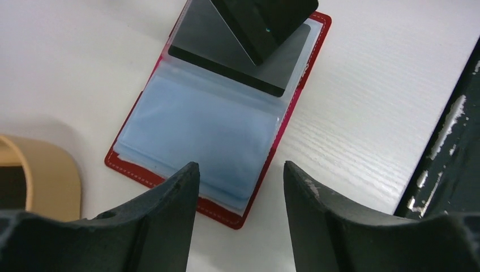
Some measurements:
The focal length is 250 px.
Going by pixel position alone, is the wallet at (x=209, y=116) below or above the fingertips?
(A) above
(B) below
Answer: A
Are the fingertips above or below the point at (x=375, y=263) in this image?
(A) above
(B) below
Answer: A
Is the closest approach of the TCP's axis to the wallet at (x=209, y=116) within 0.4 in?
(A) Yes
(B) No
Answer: B
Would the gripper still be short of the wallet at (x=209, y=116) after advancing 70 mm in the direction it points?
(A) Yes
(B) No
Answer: B
